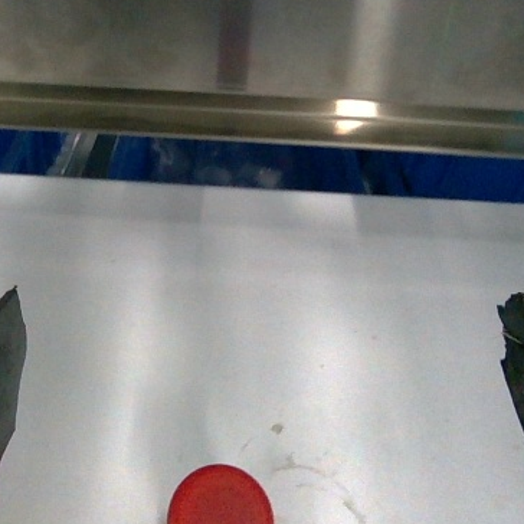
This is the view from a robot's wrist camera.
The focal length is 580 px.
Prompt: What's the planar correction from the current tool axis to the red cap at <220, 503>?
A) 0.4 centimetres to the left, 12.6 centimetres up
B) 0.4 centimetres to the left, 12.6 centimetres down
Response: B

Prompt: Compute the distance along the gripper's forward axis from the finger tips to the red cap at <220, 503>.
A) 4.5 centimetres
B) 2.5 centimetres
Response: A

